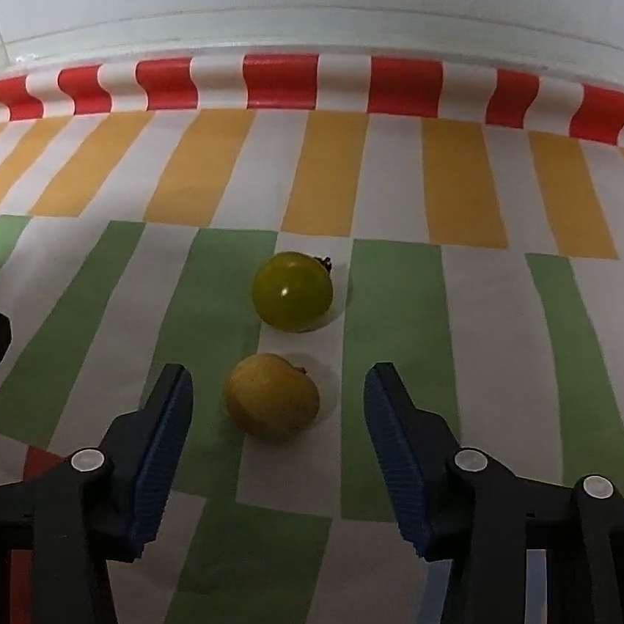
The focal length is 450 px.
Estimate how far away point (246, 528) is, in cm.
11.5
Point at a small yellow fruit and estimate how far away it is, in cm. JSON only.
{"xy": [272, 394], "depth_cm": 12.4}
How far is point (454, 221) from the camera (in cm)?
19.7
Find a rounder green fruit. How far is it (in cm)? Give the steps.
Location: (292, 291)
Endpoints: (251, 291), (333, 291)
Size in pixels = 333 - 251 = 82 px
True size ≈ 2.9 cm
Depth = focal length · true size / size in pixels = 450 · 2.9 / 82 = 15.9 cm
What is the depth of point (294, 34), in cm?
25.5
